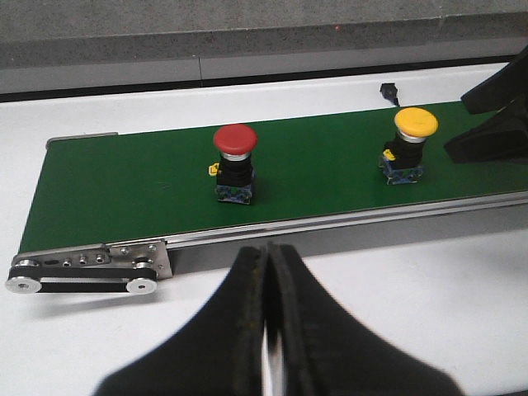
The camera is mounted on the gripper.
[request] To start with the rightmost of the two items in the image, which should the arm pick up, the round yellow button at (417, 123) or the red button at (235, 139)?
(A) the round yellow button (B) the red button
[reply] (A) the round yellow button
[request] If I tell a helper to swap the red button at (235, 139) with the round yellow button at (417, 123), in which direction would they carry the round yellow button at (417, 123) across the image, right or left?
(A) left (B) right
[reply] (A) left
